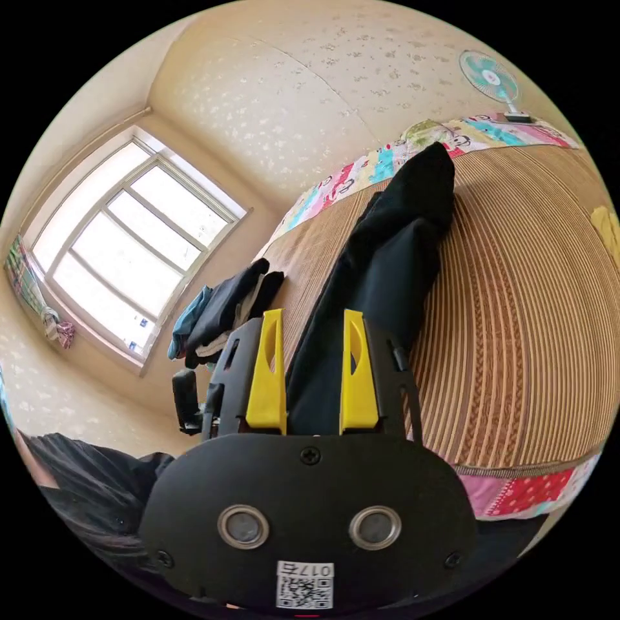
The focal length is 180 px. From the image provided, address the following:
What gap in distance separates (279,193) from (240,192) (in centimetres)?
44.7

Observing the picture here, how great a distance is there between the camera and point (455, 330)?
190 mm

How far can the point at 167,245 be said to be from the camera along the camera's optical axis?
140.6cm

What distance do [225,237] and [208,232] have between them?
36.1cm

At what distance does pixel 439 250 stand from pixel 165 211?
2.28 metres

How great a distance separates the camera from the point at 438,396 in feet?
0.54

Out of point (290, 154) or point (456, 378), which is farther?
point (290, 154)

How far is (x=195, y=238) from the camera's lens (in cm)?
158.3

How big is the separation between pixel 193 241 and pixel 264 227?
783mm

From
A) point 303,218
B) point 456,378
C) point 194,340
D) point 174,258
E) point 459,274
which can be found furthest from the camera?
point 174,258

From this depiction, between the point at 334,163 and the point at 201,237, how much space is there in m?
1.52

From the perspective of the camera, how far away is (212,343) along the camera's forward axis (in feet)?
1.74

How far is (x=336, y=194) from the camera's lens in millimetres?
868

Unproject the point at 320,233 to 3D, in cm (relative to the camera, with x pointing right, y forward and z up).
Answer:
(5.2, 67.4, 32.8)

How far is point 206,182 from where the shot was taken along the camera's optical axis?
146.3cm

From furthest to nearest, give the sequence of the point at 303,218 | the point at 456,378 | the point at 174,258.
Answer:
the point at 174,258 → the point at 303,218 → the point at 456,378

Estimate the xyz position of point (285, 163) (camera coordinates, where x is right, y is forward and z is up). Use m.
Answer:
(-0.212, 1.339, 1.432)

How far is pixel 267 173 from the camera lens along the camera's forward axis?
58.52 inches

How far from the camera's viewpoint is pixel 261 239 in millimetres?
1798

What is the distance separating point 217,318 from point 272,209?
1880mm

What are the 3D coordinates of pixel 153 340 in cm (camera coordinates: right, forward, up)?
(-129.5, 118.1, -20.1)

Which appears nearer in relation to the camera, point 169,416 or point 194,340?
point 194,340

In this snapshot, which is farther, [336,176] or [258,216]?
[258,216]
